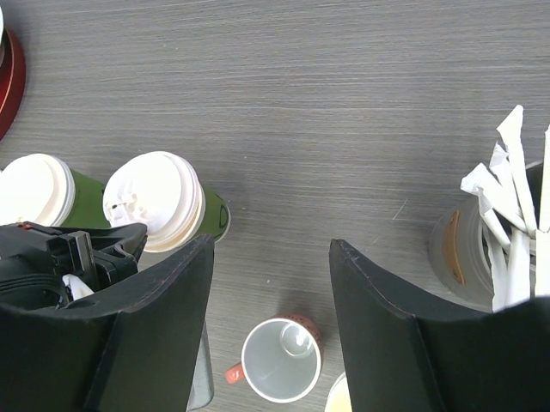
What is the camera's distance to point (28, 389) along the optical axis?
0.044 metres

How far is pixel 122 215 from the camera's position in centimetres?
29.9

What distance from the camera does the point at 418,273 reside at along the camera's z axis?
349mm

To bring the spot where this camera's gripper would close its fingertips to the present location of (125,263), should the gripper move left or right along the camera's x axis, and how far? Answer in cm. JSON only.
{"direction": "left", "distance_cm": 7.6}

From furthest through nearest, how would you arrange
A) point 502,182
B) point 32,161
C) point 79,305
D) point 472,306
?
point 32,161 > point 472,306 > point 502,182 > point 79,305

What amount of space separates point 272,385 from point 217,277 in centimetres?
14.9

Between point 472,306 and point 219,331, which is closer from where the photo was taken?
point 472,306

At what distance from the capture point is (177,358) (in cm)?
9.8

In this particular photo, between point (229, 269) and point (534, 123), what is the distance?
0.366 m

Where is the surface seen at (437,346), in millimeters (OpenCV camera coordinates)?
(25, 22, 51)

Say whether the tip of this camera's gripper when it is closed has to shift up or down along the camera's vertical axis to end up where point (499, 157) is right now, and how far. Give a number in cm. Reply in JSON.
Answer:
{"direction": "up", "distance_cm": 4.1}

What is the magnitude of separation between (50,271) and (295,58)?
36.6 centimetres

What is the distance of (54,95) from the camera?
51.1 centimetres

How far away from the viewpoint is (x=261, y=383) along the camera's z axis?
285 mm

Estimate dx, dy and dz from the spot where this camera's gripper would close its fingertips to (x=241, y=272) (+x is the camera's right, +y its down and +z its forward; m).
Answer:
(-0.038, 0.060, 0.244)

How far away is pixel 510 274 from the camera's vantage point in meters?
0.196

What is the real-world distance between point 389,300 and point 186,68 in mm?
464

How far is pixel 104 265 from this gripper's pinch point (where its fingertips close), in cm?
8.7

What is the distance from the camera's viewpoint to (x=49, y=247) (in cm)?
16.1

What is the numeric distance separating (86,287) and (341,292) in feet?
0.401

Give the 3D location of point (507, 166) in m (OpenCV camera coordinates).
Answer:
(0.122, -0.021, 0.176)

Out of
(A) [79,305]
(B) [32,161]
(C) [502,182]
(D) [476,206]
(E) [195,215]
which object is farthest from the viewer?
(B) [32,161]

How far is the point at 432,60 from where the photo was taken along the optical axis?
1.258 feet

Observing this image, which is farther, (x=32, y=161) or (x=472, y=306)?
(x=32, y=161)

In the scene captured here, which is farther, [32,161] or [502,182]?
[32,161]

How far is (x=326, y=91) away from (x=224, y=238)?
0.217m

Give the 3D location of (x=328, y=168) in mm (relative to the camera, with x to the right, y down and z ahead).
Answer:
(61, -43, 391)
